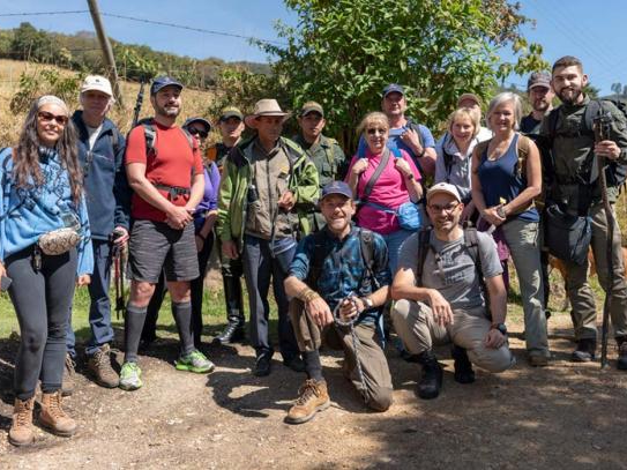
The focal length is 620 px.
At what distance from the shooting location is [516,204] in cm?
477

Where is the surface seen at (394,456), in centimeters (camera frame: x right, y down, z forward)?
(46, 127, 353)

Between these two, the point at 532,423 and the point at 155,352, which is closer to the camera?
the point at 532,423

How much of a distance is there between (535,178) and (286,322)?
2279 mm

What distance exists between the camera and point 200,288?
5.63m

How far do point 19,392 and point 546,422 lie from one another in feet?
10.9

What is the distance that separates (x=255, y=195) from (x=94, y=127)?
1318mm

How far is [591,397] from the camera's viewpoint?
4.27 m

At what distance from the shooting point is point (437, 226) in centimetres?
448

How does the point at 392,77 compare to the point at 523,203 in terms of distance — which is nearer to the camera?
the point at 523,203

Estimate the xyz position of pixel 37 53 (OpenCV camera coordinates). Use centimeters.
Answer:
(-534, -351, 1198)

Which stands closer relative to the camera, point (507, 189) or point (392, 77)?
point (507, 189)

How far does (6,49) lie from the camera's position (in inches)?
609

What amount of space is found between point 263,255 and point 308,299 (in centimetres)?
101

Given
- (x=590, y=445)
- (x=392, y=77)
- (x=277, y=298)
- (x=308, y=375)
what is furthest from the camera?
(x=392, y=77)

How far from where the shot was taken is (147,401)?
14.7 ft

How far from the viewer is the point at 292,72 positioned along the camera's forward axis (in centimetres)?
810

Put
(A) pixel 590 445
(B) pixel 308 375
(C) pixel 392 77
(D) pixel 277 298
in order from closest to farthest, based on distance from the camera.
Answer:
(A) pixel 590 445 < (B) pixel 308 375 < (D) pixel 277 298 < (C) pixel 392 77

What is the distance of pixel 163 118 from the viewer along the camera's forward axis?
472 centimetres

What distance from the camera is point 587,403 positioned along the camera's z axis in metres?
4.17

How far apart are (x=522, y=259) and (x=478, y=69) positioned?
306 cm

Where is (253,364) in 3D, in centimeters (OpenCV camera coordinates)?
(-51, 110, 526)

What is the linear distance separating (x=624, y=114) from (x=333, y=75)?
346 cm
